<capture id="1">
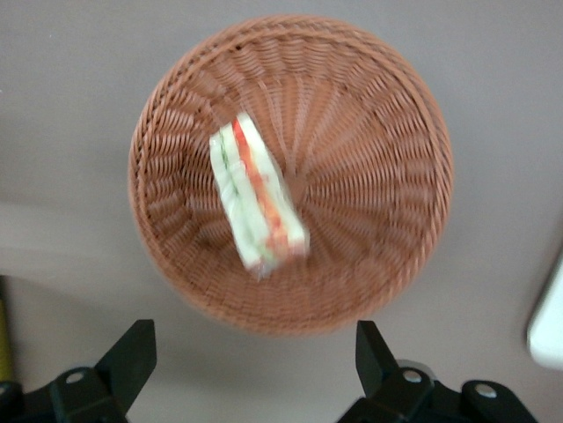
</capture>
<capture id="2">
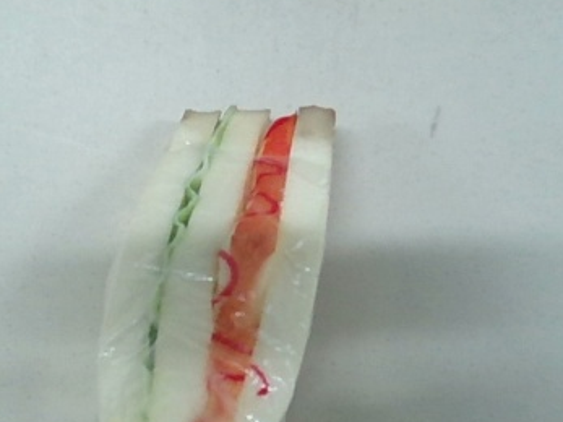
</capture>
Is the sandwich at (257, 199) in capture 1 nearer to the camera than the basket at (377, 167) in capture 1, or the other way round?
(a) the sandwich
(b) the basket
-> a
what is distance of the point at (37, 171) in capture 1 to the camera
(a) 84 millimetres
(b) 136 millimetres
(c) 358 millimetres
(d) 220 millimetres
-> c
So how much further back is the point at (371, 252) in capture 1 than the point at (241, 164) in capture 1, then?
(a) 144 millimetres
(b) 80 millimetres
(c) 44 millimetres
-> b
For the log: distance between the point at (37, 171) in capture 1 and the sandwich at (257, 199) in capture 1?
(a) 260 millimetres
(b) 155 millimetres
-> a
